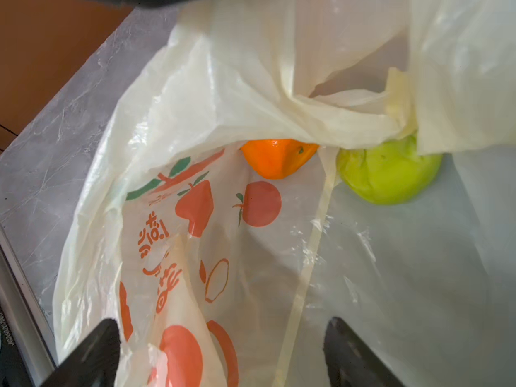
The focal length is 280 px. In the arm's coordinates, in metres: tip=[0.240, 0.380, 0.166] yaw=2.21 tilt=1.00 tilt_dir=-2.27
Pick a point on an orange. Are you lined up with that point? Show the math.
Orange: pixel (276, 157)
Where the gripper would land, going straight down: (286, 335)
Offset right in the image ~ 0.010 m (measured parallel to the ground, though from here the point appears left of the landing spot)
Offset up in the image ~ 0.123 m
Image right, in the arm's axes = (cos(yaw), sin(yaw)) = (cos(2.21), sin(2.21)) = (-0.597, 0.803)
Image up, in the arm's axes = (-sin(yaw), cos(yaw)) = (-0.803, -0.597)
Move = offset right * image right + offset up * image up = 0.010 * (-0.597, 0.803) + 0.123 * (-0.803, -0.597) = (-0.105, -0.065) m
New position = tip + move = (0.240, 0.380) + (-0.105, -0.065) = (0.135, 0.315) m
Distance to move = sqrt((-0.105)**2 + (-0.065)**2) = 0.123 m
Lined up (within 0.02 m)? 0.123 >= 0.02, so no
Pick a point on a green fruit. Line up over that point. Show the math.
Green fruit: pixel (386, 172)
Where the gripper would land, going straight down: (286, 335)
Offset right in the image ~ 0.091 m
Offset up in the image ~ 0.103 m
Image right, in the arm's axes = (cos(yaw), sin(yaw)) = (cos(2.21), sin(2.21)) = (-0.597, 0.803)
Image up, in the arm's axes = (-sin(yaw), cos(yaw)) = (-0.803, -0.597)
Move = offset right * image right + offset up * image up = 0.091 * (-0.597, 0.803) + 0.103 * (-0.803, -0.597) = (-0.137, 0.012) m
New position = tip + move = (0.240, 0.380) + (-0.137, 0.012) = (0.103, 0.392) m
Distance to move = sqrt((-0.137)**2 + 0.012**2) = 0.138 m
Lined up to begin with (within 0.02 m)? 0.138 >= 0.02, so no
